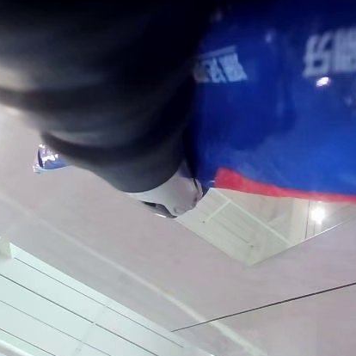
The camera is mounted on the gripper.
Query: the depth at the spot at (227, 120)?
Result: I'd estimate 11.1 centimetres.
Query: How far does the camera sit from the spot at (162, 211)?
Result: The camera is 12.6 centimetres from the spot at (162, 211).
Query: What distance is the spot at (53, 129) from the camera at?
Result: I'd say 8.5 centimetres.
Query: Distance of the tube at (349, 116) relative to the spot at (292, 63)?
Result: The distance is about 2.7 centimetres.
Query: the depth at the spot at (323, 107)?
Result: Looks like 8.6 centimetres.
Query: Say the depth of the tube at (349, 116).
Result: The camera is 7.9 centimetres from the tube at (349, 116).
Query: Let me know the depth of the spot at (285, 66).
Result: 9.0 centimetres, roughly.
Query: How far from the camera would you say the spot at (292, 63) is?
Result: The camera is 8.8 centimetres from the spot at (292, 63).
